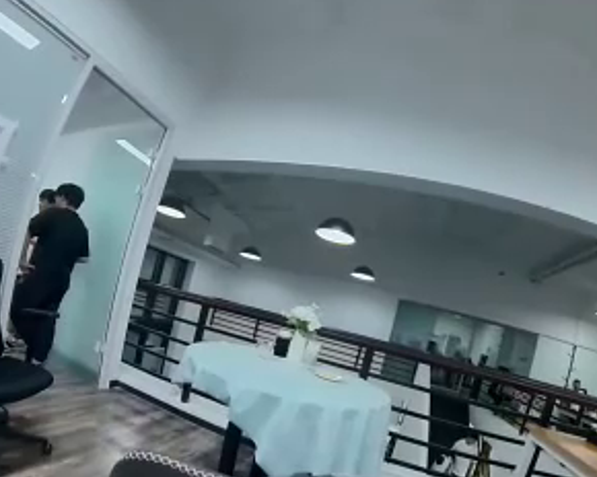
distant one of point [190, 428], point [272, 97]: Point [272, 97]
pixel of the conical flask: Not in the image
camera-to-point [361, 469] distance: 0.9 meters
measured distance point [406, 52] to the table at [283, 395]: 2.8 meters
